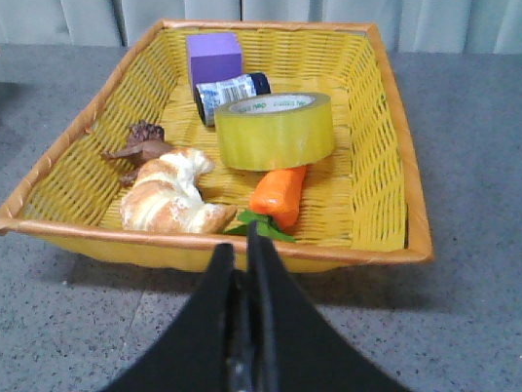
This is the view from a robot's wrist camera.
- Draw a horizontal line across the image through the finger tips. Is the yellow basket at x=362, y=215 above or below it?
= above
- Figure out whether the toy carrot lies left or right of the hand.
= right
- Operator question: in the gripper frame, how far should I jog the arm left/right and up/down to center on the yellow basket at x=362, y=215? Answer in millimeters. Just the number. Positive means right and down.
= 98, 117
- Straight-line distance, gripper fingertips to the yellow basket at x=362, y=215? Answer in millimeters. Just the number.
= 290
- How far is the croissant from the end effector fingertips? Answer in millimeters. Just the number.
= 242
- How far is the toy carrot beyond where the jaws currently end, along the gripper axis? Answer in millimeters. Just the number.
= 235
